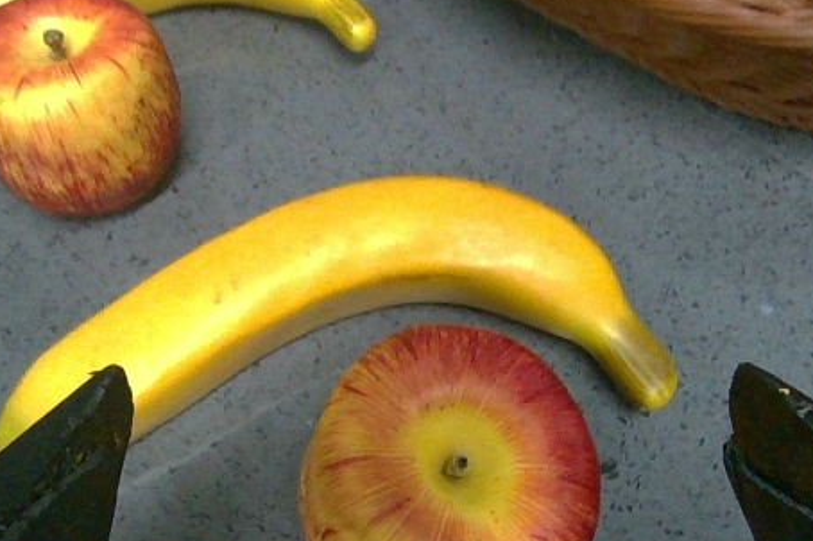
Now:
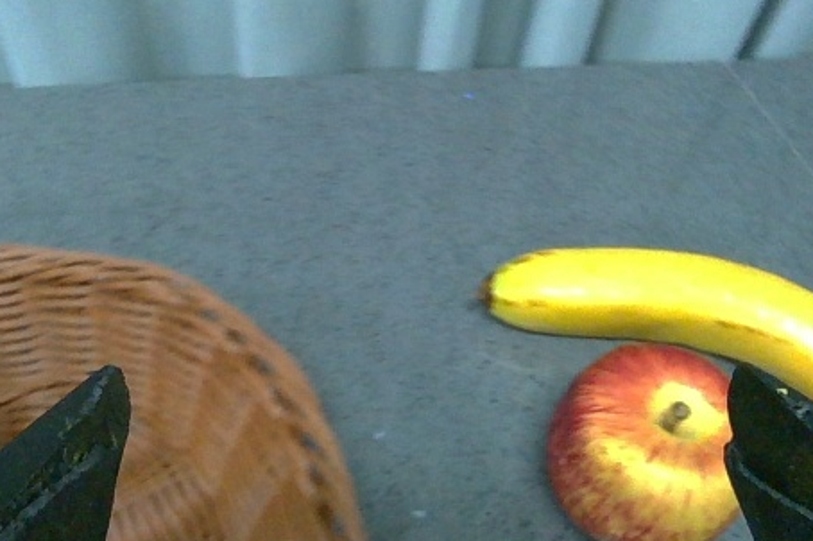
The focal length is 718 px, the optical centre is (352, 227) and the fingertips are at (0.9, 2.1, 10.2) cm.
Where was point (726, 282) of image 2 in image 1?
out of view
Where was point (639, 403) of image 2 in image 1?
[1, 50]
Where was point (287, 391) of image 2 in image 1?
out of view
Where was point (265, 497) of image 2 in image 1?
out of view
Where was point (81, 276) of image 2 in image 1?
out of view
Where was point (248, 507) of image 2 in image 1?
out of view
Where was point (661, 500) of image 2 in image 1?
[49, 124]
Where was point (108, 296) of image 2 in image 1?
out of view
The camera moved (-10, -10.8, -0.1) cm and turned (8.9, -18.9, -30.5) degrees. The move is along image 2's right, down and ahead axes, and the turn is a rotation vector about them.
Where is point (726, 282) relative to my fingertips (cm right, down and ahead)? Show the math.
Same point in image 1: out of view, so can't triangulate
Estimated depth ≈ 31.6 cm
Right of the camera = (x − centre x) × depth ÷ focal length = (726 − 352) × 31.6 ÷ 718 = 16.5 cm
Down from the camera = (y − centre y) × depth ÷ focal length = (282 − 227) × 31.6 ÷ 718 = 2.4 cm
From the fingertips = (right, down, depth) − fingertips = (16.5, 2.4, 31.6) − (0.9, 2.1, 10.2) = (15.6, 0.3, 21.4) cm
Between the fingers? no
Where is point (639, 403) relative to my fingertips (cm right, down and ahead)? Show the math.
Same point in image 1: (1, 50)
Lens distortion: small
Without the rotation = (1, 50) rotated by (-8.9, 18.9, 30.5) degrees = (352, 92)
Parallax in y = 92 − 403 = -311 px
Pixels from centre = 92 − 227 = -135 px
Depth = (focal length × move down − pixels from centre × move ahead) ÷ parallax = (718 × (-10.8) − (-135) × (-0.1)) ÷ (-311) = (-7754.4 − 13.5) ÷ (-311) = -7767.9 ÷ (-311) = 25.0 cm
Right of the camera = (x − centre x) × depth ÷ focal length = (639 − 352) × 25.0 ÷ 718 = 10.0 cm
Down from the camera = (y − centre y) × depth ÷ focal length = (403 − 227) × 25.0 ÷ 718 = 6.1 cm
From the fingertips = (right, down, depth) − fingertips = (10.0, 6.1, 25.0) − (0.9, 2.1, 10.2) = (9.1, 4.0, 14.8) cm
Between the fingers? no
